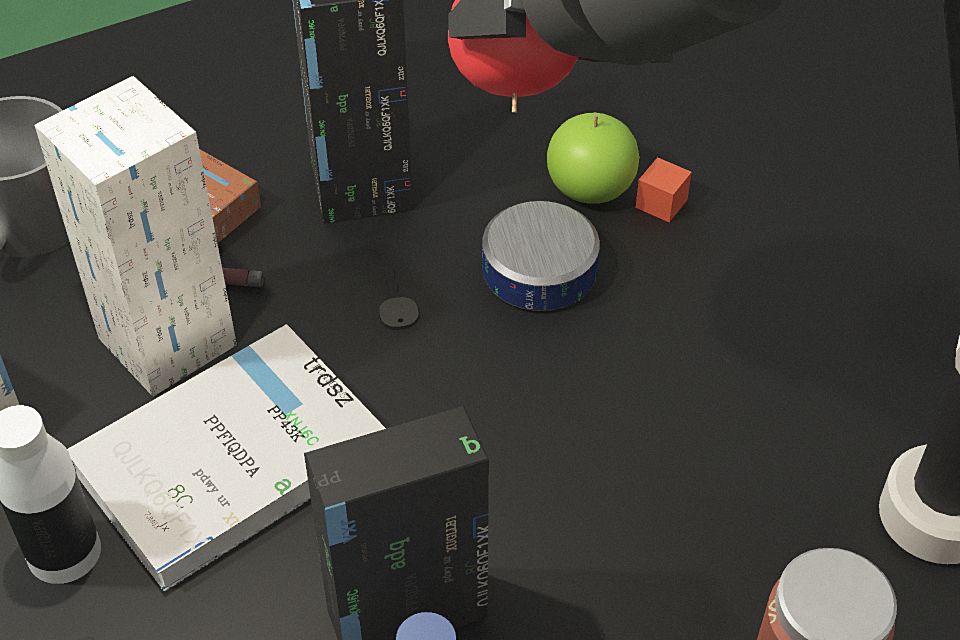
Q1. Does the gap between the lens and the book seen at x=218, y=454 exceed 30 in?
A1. yep

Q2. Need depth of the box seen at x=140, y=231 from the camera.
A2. 35.7 in

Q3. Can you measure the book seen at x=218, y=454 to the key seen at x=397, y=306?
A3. 7.2 in

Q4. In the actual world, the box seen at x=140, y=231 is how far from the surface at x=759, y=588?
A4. 17.4 in

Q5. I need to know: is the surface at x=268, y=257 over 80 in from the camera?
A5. nope

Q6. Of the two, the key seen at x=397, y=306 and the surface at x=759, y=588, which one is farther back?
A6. the key seen at x=397, y=306

